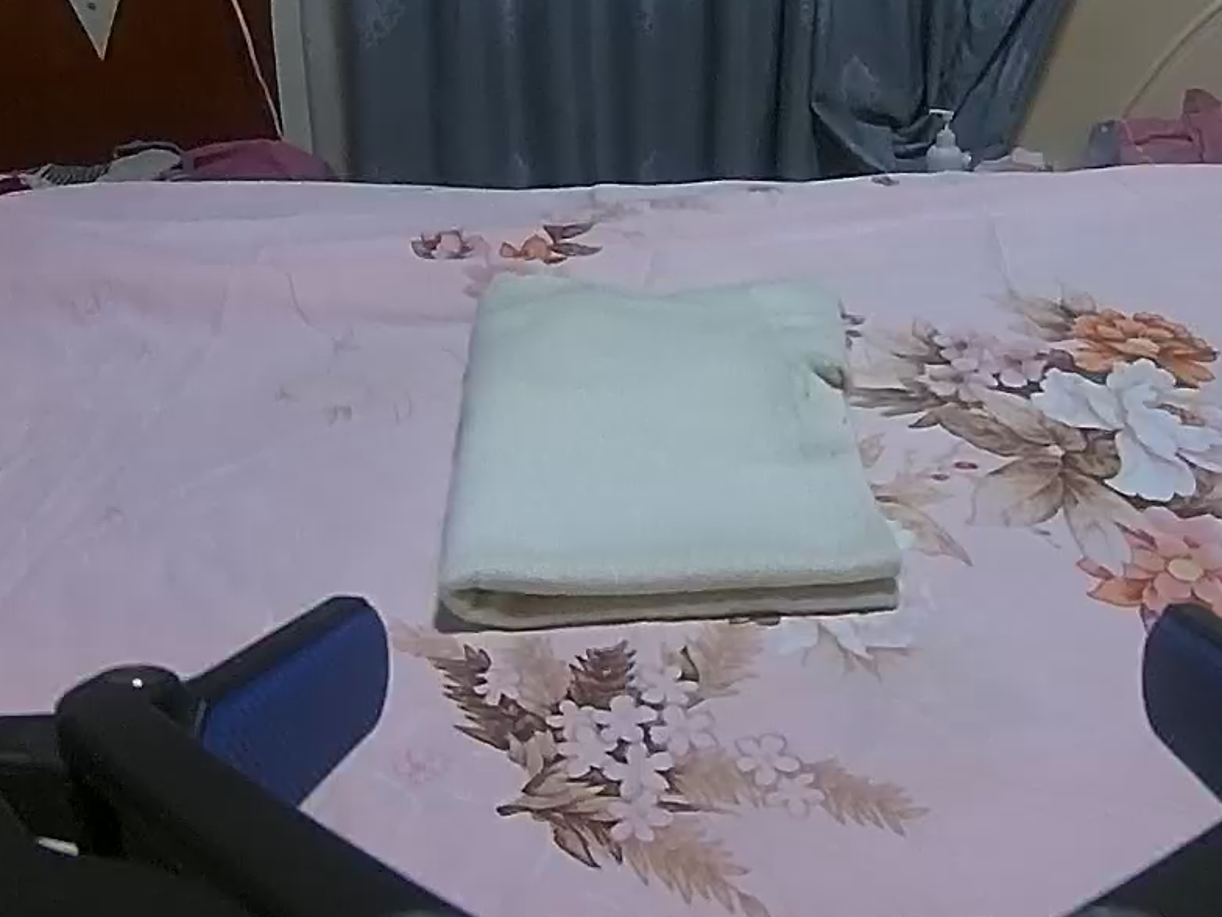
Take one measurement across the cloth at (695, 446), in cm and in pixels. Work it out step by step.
Physical size ~ 18.3 cm
Edges: (454, 454), (857, 442)
Apparent size = sqrt((857 - 454)**2 + (454 - 442)**2) = 403 px
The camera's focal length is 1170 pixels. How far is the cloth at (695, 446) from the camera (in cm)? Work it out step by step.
Distance from the camera = focal length * physical size / apparent size = 1170 * 18.3 / 403 = 53.1 cm
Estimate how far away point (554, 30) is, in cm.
178.7
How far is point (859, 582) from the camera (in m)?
0.449
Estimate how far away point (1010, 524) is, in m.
0.488
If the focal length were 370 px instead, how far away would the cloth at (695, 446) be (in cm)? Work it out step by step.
Distance from the camera = focal length * physical size / apparent size = 370 * 18.3 / 403 = 16.8 cm
